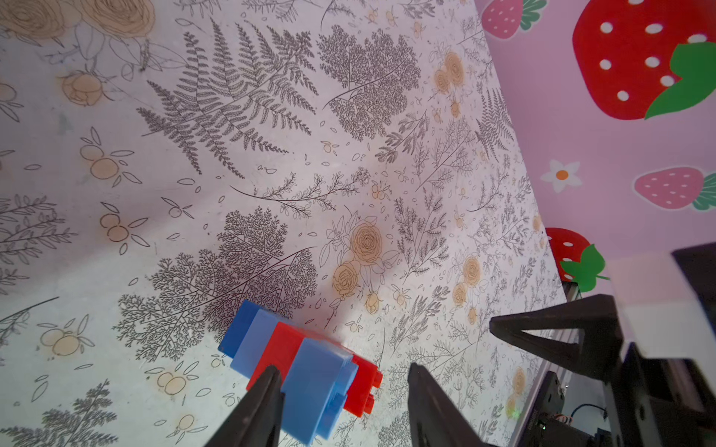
How far from the tips of my gripper is the blue brick near (x=237, y=331)? -> 10.1 cm
